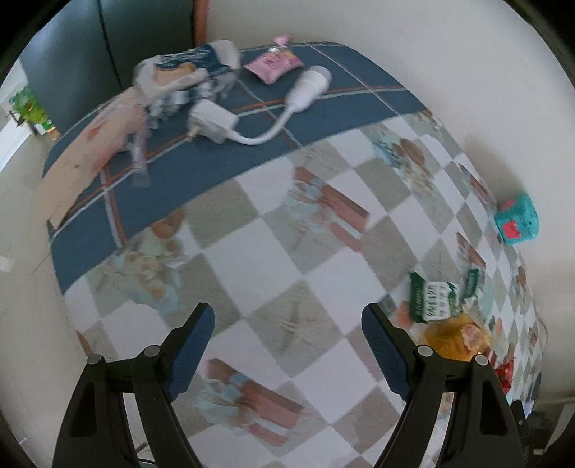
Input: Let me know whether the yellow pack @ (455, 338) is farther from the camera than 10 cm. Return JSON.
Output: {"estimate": true}
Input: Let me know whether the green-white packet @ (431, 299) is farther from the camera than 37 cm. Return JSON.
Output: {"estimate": false}
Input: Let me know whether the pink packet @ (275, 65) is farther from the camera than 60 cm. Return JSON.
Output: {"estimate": false}
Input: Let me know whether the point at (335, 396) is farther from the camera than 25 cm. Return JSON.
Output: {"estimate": false}
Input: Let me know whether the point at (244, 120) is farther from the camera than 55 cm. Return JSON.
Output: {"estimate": false}
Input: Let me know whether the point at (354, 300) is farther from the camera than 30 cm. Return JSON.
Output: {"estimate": false}
